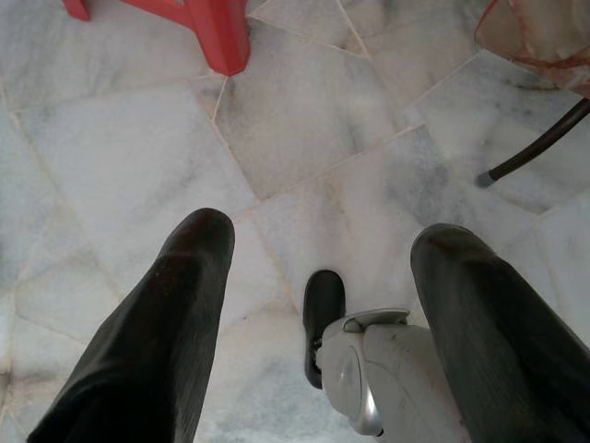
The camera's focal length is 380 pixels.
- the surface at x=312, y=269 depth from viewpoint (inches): 25.8
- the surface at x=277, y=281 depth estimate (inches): 25.6
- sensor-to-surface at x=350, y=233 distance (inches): 26.1
